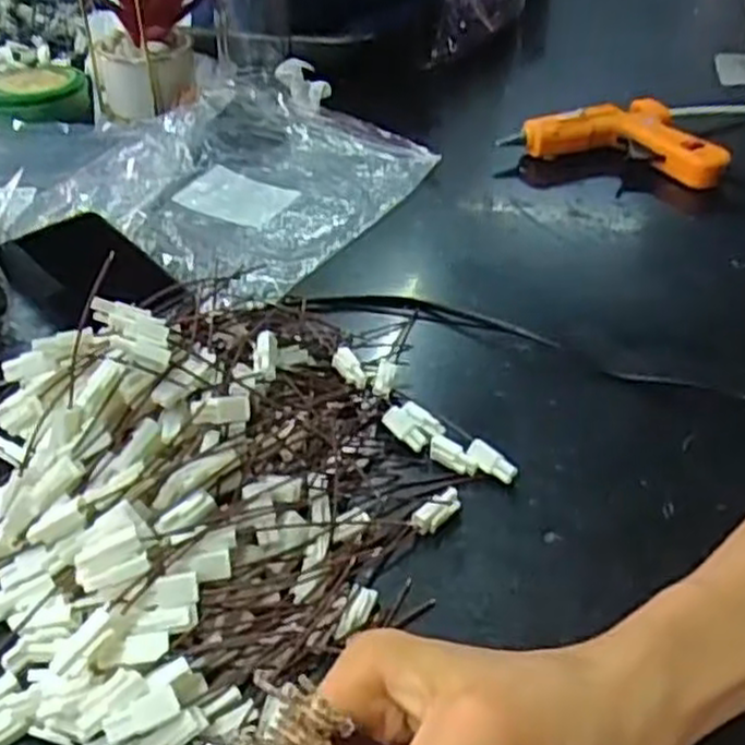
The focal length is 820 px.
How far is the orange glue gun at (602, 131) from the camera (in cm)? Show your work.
Edge pixels: (525, 121), (731, 161)
True span: about 15.6 cm
Span in pixels = sqrt((731 - 525)^2 + (161 - 121)^2) = 210 px
Depth = focal length * true span / span in pixels = 820 * 15.6 / 210 = 60.9 cm
